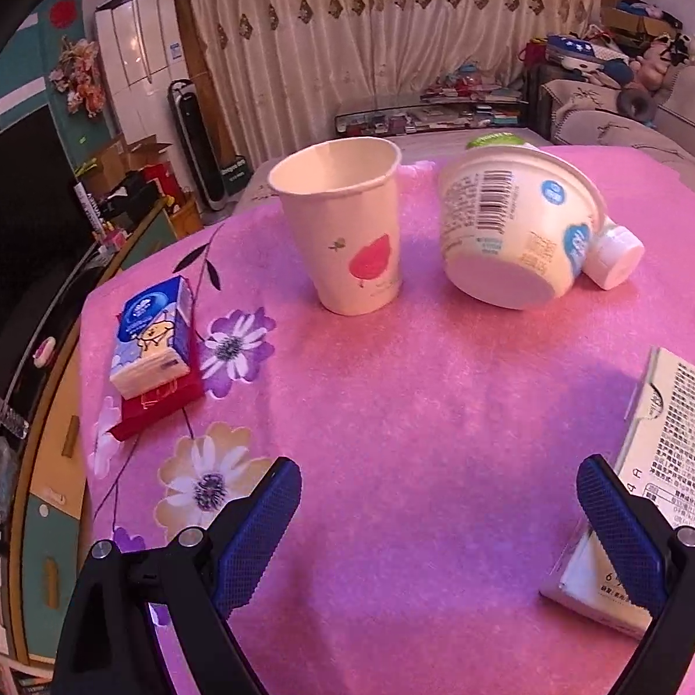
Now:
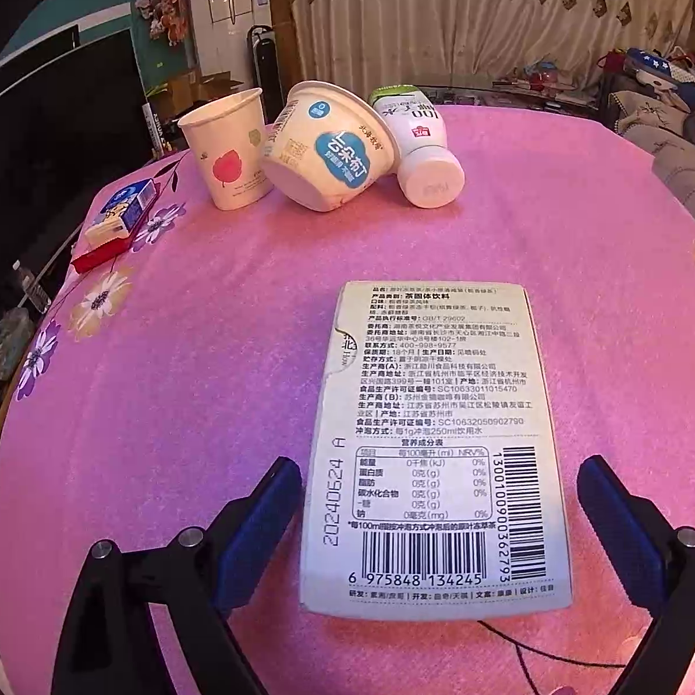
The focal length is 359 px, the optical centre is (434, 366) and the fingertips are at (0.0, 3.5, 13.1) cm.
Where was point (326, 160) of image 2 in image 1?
[571, 259]
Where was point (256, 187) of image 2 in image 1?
[396, 281]
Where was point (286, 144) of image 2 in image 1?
[527, 240]
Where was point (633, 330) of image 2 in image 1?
out of view
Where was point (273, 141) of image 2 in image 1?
[500, 232]
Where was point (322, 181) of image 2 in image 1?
[562, 282]
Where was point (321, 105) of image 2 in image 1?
[552, 186]
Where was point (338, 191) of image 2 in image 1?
[566, 288]
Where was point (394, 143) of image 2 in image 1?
[599, 228]
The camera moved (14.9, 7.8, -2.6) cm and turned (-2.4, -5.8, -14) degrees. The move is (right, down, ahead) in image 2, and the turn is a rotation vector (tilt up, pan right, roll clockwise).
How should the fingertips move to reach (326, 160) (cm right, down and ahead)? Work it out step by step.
Same point in image 1: (571, 259)
Lens distortion: too large to triangulate
Depth by eye ≈ 16.9 cm
Right of the camera ≈ -6.0 cm
Down from the camera ≈ -11.4 cm
Offset = (right, down, depth) - fingertips = (-6.0, -11.4, 16.9) - (0.0, 3.5, 13.1) = (-6.0, -14.9, 3.8) cm
Between the fingers? no
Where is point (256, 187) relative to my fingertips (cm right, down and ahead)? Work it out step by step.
Same point in image 1: (396, 281)
Lens distortion: too large to triangulate
Depth by eye ≈ 22.5 cm
Right of the camera ≈ -13.6 cm
Down from the camera ≈ -13.7 cm
Offset = (right, down, depth) - fingertips = (-13.6, -13.7, 22.5) - (0.0, 3.5, 13.1) = (-13.6, -17.2, 9.4) cm
Between the fingers? no
